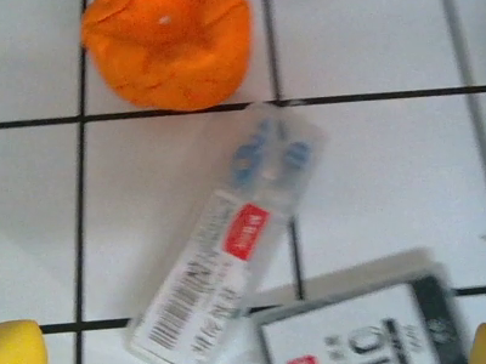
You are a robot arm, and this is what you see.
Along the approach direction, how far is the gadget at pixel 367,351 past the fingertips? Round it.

about 3 in

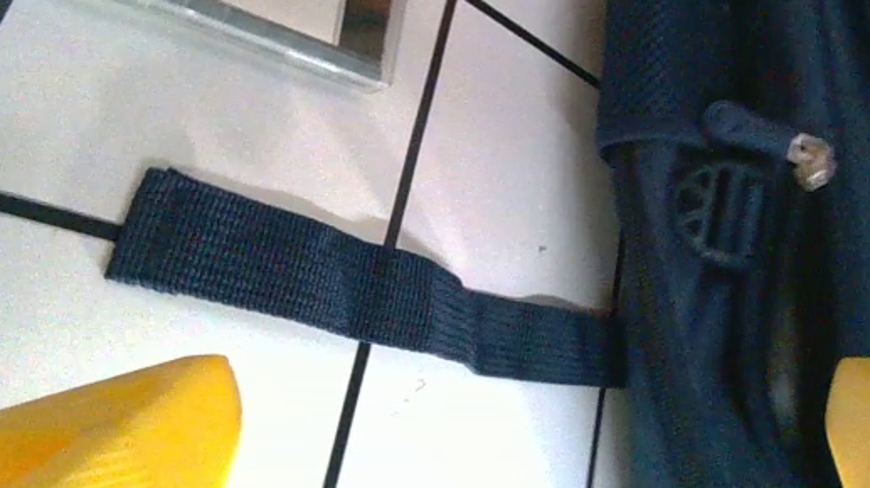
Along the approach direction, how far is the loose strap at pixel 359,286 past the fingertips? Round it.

about 3 in

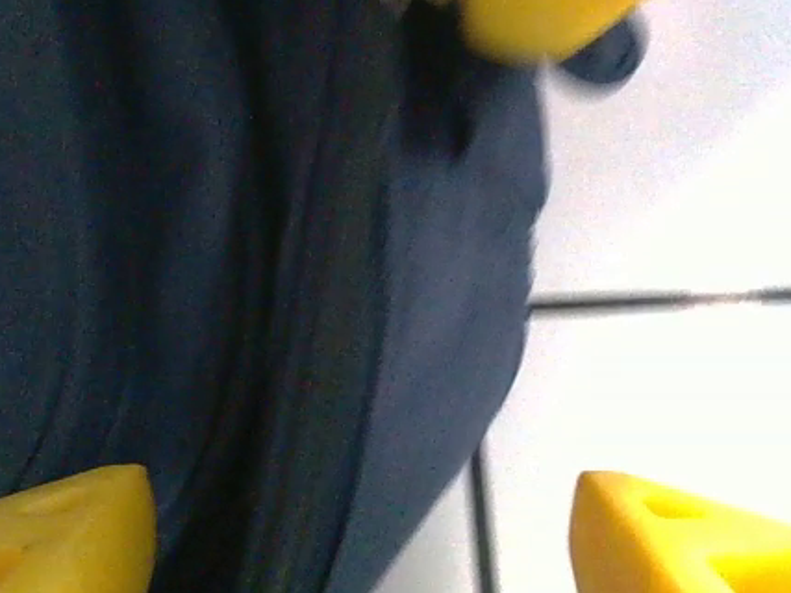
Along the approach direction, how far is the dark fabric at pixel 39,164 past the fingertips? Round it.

about 2 in

